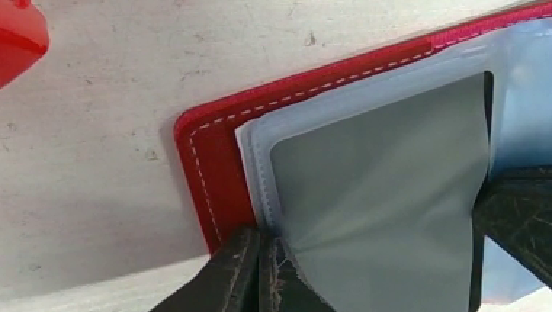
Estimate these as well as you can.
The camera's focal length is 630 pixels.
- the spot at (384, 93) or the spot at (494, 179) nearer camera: spot at (384, 93)
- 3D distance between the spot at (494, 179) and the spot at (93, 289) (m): 0.103
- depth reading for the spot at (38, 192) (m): 0.125
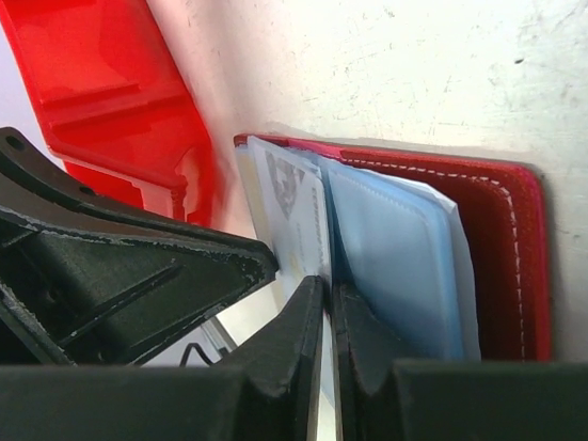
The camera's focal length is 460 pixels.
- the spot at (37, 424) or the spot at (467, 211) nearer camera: spot at (37, 424)
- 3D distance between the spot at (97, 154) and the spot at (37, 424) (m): 0.231
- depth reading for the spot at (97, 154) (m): 0.243
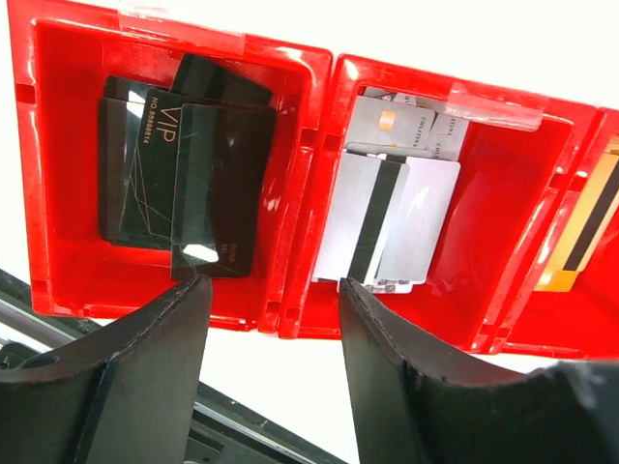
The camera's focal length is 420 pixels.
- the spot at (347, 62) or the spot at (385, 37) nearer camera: spot at (347, 62)
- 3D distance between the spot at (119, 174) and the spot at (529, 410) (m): 0.238
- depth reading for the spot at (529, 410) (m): 0.038
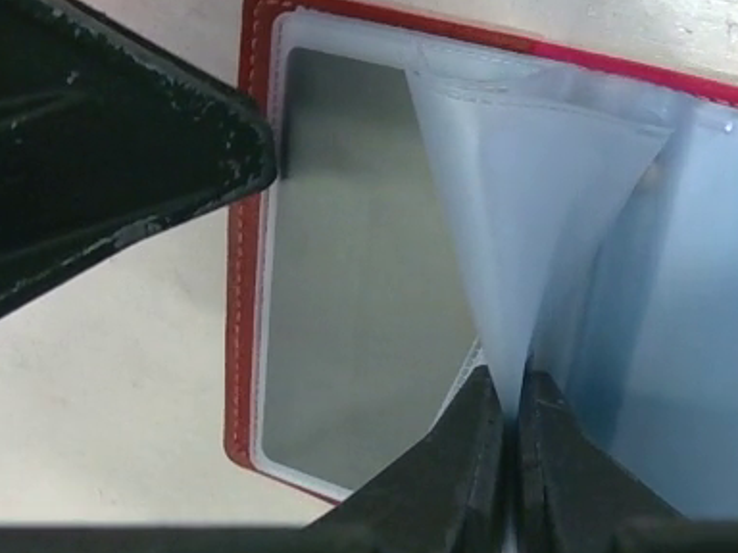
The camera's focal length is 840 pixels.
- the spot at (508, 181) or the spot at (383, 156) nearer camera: spot at (508, 181)
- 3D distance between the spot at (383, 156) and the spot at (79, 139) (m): 0.050
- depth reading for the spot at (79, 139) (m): 0.130
